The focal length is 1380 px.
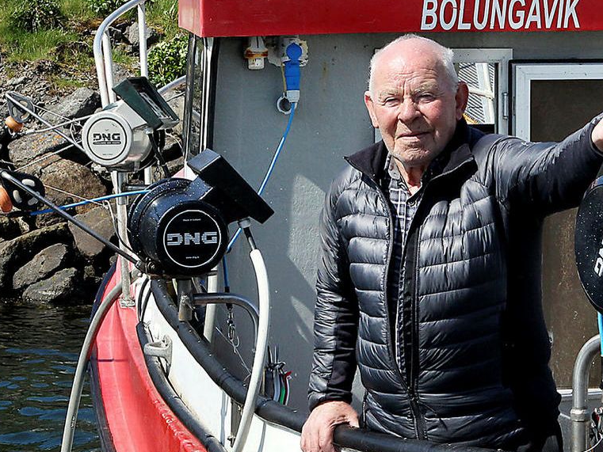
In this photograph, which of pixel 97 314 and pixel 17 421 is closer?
pixel 97 314

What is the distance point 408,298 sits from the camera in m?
3.41

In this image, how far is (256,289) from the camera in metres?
5.73

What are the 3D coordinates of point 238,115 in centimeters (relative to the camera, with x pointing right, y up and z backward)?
(-24, 42, -534)

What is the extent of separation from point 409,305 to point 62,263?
355 inches

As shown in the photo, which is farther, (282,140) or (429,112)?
(282,140)

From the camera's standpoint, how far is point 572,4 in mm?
5017

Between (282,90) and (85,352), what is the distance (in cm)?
129

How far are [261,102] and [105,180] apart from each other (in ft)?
26.6

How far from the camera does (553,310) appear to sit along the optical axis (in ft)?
18.0

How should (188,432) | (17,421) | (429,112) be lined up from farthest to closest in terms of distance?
(17,421)
(188,432)
(429,112)

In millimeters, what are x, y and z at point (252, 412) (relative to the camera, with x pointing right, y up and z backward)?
(-139, -528, -3935)

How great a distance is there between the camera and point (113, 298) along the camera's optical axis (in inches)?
202

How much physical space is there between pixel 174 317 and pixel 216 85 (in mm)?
894

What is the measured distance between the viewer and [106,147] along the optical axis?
4.86 metres

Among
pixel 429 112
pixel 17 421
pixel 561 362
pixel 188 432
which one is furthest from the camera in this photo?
pixel 17 421

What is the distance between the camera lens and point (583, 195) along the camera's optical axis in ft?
9.97

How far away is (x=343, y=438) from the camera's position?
3556 mm

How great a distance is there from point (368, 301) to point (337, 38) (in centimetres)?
202

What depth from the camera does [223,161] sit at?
409 centimetres

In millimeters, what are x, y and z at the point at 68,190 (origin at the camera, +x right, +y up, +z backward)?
(-2121, 324, -12887)

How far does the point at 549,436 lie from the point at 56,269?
8910 millimetres

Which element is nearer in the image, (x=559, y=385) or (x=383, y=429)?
(x=383, y=429)
